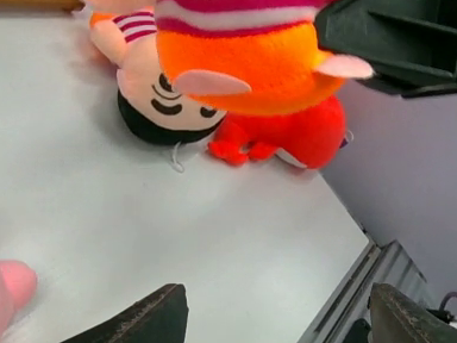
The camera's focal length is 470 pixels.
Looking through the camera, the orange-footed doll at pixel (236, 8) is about 18.3 centimeters away.
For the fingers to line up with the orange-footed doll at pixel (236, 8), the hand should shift 1.7 centimeters left.
